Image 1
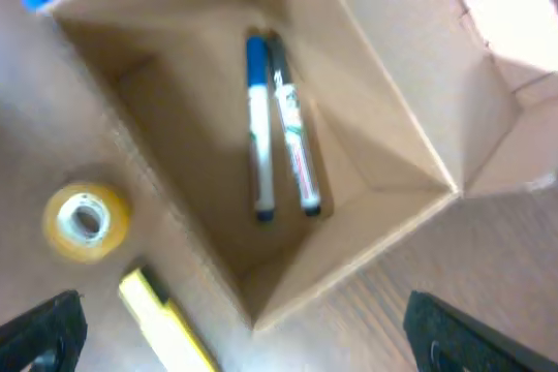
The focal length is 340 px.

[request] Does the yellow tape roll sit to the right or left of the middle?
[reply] Left
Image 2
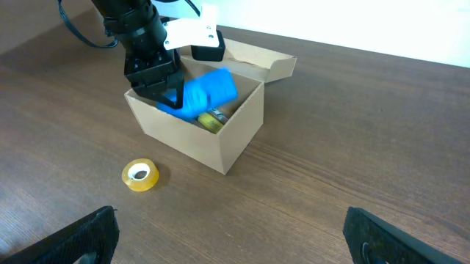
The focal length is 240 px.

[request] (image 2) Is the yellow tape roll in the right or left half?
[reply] Left
